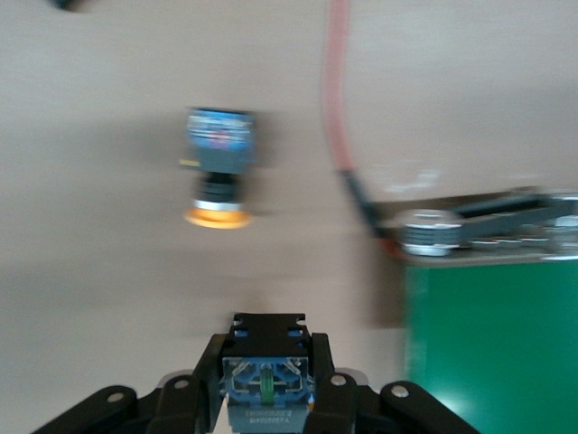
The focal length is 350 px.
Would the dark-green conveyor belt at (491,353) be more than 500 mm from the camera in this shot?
No.
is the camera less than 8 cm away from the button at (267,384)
No.
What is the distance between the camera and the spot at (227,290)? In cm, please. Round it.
Somewhere near 30 cm.
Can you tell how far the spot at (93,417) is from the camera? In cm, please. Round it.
About 10 cm.
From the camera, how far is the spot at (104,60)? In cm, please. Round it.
About 23 cm from the camera.
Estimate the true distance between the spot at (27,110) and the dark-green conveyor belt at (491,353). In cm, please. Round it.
Around 36 cm, point to point.
